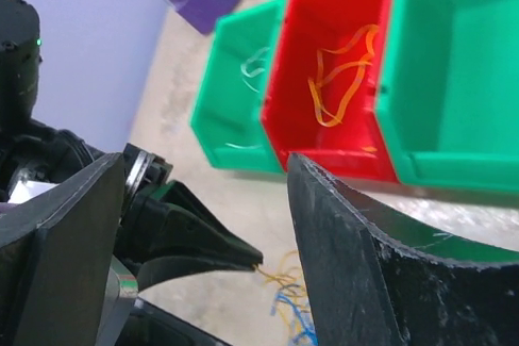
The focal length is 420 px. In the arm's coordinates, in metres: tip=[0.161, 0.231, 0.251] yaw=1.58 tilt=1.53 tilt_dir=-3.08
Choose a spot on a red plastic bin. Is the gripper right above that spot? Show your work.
Red plastic bin: at (330, 12)
Where the gripper would land: (487, 278)
Offset right in the picture ~ -0.036 m
Offset up in the picture ~ 0.257 m
Picture right, in the arm's axes = (cos(yaw), sin(yaw)) = (cos(1.58), sin(1.58)) = (-0.009, 1.000)
Picture up, in the arm's axes = (-sin(yaw), cos(yaw)) = (-1.000, -0.009)
Move = offset right * picture right + offset up * picture up = -0.036 * (-0.009, 1.000) + 0.257 * (-1.000, -0.009) = (-0.257, -0.038) m
Goal = tip + move = (0.161, 0.231) + (-0.257, -0.038) = (-0.096, 0.193) m
Length of the move = sqrt((-0.257)**2 + (-0.038)**2) = 0.260 m
Lined up (within 0.02 m)? 0.260 >= 0.02, so no
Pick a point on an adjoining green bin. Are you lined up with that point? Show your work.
Adjoining green bin: at (457, 108)
Where the gripper would land: (487, 278)
Offset right in the picture ~ 0.025 m (as if seen from straight overhead; perspective puts the point's pixel left of the landing spot)
Offset up in the picture ~ 0.124 m
Picture right, in the arm's axes = (cos(yaw), sin(yaw)) = (cos(1.58), sin(1.58)) = (-0.009, 1.000)
Picture up, in the arm's axes = (-sin(yaw), cos(yaw)) = (-1.000, -0.009)
Move = offset right * picture right + offset up * picture up = 0.025 * (-0.009, 1.000) + 0.124 * (-1.000, -0.009) = (-0.124, 0.024) m
Goal = tip + move = (0.161, 0.231) + (-0.124, 0.024) = (0.037, 0.255) m
Length of the move = sqrt((-0.124)**2 + 0.024**2) = 0.126 m
Lined up (within 0.02 m)? 0.126 >= 0.02, so no
